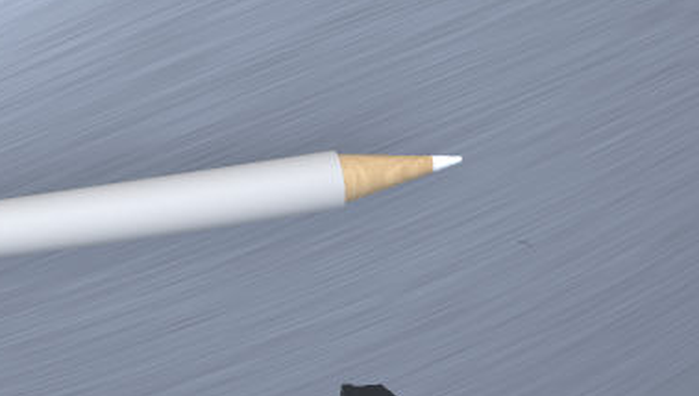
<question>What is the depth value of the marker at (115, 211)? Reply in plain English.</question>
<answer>Maybe 138 mm.</answer>
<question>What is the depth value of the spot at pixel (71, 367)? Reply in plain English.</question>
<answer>Maybe 163 mm.</answer>
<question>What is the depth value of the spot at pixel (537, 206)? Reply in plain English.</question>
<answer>Maybe 178 mm.</answer>
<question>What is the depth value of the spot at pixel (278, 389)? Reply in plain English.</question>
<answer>Maybe 180 mm.</answer>
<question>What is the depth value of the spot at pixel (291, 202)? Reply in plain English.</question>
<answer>Maybe 146 mm.</answer>
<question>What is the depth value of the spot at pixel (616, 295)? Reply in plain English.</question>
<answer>Maybe 197 mm.</answer>
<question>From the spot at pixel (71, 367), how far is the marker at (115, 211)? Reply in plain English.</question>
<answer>They're about 51 mm apart.</answer>
